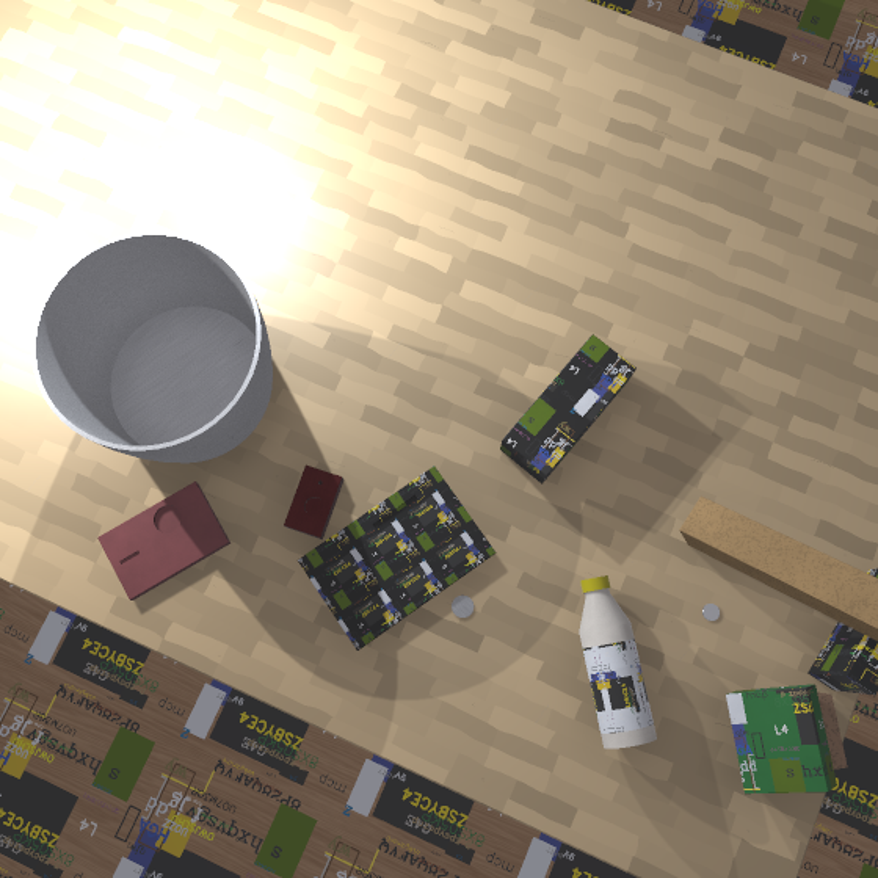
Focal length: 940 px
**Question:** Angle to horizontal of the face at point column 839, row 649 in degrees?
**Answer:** 90 deg

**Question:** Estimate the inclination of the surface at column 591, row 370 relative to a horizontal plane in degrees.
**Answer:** 0 deg

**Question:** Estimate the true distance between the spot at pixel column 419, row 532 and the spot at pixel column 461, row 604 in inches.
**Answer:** 4 inches

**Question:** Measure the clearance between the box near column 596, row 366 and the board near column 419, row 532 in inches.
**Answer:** 3 inches

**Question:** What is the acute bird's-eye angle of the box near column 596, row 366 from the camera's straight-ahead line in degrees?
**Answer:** 44 deg

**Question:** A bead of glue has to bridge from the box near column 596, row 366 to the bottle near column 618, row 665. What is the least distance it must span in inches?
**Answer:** 4 inches

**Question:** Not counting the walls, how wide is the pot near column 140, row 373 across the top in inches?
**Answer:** 9 inches

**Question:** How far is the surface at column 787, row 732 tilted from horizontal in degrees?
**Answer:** 36 deg

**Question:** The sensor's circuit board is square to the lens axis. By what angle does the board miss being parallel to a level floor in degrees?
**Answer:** 12 deg

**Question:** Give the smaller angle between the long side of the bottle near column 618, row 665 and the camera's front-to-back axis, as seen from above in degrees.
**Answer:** 7 deg

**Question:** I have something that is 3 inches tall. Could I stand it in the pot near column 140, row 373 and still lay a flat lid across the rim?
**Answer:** Yes

